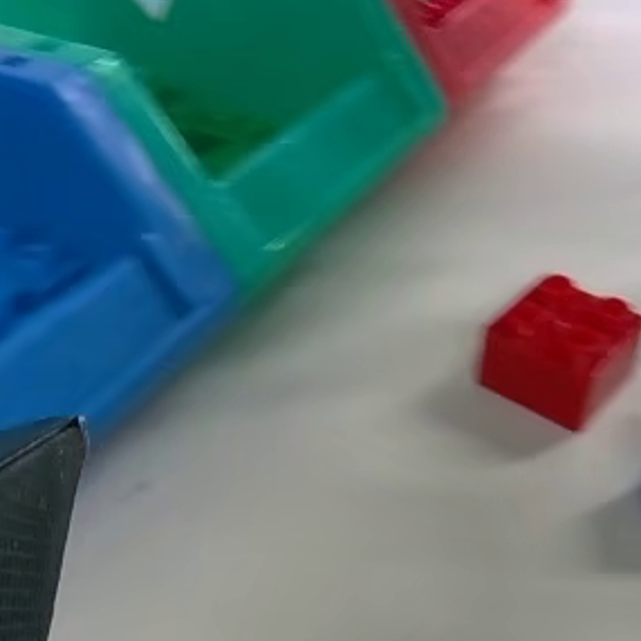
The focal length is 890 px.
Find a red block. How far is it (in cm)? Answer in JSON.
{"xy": [561, 348], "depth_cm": 22.1}
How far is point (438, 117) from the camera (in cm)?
29.0
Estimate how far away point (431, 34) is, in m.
0.29
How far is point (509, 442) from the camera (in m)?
0.23
